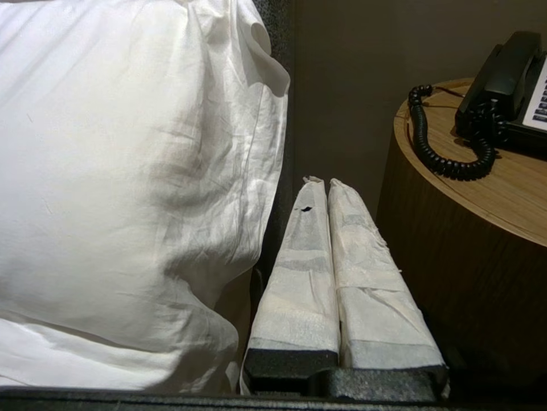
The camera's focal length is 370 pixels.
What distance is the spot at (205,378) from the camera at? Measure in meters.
Roughly 0.296 m
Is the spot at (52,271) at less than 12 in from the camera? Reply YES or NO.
YES
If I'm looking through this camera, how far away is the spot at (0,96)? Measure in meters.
Roughly 0.309 m
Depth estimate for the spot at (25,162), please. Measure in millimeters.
Roughly 269 mm
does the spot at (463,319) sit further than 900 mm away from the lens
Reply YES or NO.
NO
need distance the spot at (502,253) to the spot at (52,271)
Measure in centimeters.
Roughly 35.0 cm
